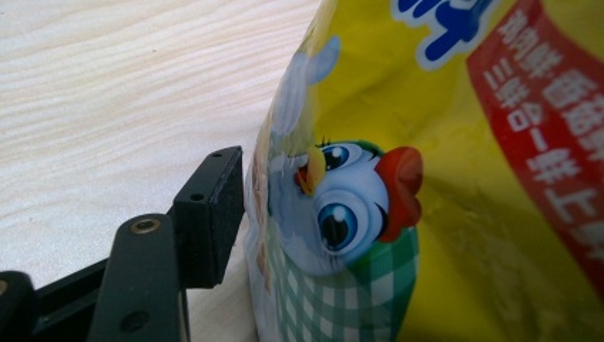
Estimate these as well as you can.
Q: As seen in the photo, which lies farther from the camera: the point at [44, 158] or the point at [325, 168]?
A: point at [44, 158]
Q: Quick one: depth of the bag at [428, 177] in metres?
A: 0.050
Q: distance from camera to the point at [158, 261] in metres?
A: 0.063
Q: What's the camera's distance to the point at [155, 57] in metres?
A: 0.180
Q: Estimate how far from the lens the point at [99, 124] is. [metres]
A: 0.146
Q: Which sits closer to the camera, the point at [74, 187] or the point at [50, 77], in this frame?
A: point at [74, 187]
